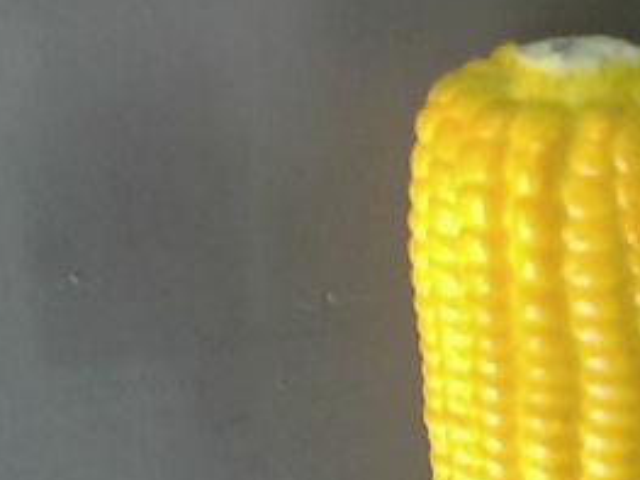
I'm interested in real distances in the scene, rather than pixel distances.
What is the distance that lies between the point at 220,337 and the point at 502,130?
0.221 ft

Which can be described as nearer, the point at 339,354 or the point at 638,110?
the point at 638,110

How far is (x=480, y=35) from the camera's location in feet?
0.580

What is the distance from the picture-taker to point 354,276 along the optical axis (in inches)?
7.44

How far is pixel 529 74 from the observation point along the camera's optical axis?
151 mm

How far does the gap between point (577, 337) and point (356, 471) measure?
0.220ft

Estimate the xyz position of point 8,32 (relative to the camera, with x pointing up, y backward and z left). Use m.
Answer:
(0.031, -0.170, 0.047)

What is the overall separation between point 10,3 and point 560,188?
86mm

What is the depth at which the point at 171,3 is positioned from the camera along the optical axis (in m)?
0.171

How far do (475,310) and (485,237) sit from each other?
1.1 centimetres

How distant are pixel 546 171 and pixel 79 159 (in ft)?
0.248

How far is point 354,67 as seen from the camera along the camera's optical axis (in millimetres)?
177

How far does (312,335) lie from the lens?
192mm

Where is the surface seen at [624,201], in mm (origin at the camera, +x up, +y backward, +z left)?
(5, -140, -38)

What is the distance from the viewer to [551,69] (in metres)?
0.150

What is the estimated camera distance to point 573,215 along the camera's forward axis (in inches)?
5.57

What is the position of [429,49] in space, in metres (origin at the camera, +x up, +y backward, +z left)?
(0.030, -0.177, -0.017)

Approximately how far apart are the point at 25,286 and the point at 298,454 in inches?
2.14

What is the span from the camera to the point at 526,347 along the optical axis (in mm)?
150
